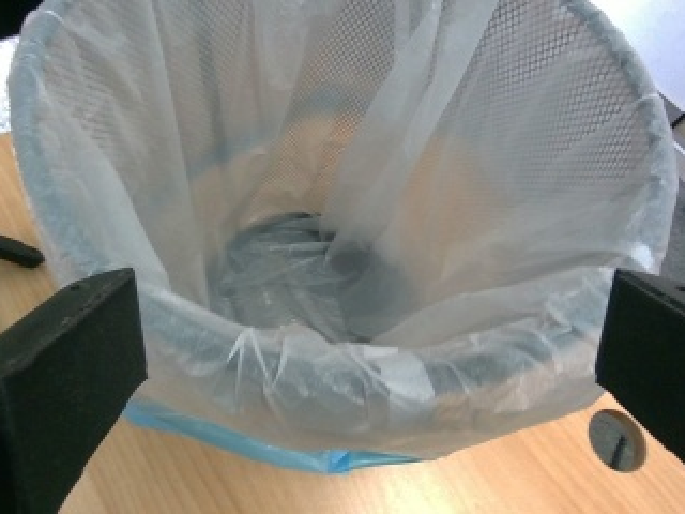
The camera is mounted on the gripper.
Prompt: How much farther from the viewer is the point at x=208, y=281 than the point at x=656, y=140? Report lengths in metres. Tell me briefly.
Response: Something like 0.203m.

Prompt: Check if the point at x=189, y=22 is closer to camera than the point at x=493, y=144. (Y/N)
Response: Y

